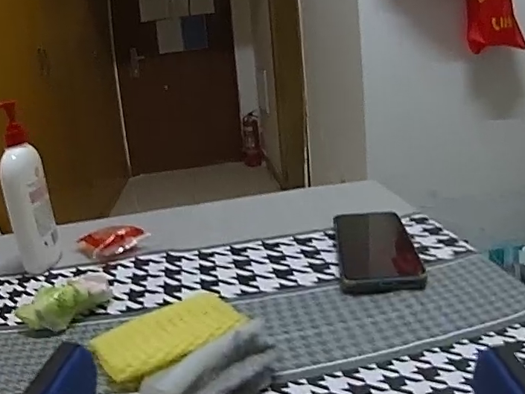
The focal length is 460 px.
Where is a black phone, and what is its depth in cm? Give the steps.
Pixel: (377, 249)
Edges: (337, 256), (415, 249)
Size in the image = sqrt((415 - 337)**2 + (256 - 249)**2) = 78 px
True size ~ 7.8 cm
Depth = focal length * true size / size in the image = 460 * 7.8 / 78 = 46.0 cm
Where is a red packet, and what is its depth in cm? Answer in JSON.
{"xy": [112, 240], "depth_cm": 49.2}
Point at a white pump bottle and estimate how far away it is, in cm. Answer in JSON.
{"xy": [27, 201], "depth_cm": 44.8}
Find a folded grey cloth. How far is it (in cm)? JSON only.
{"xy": [209, 380], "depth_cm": 26.8}
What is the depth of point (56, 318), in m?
0.353
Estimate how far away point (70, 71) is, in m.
2.349
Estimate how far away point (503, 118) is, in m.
1.508
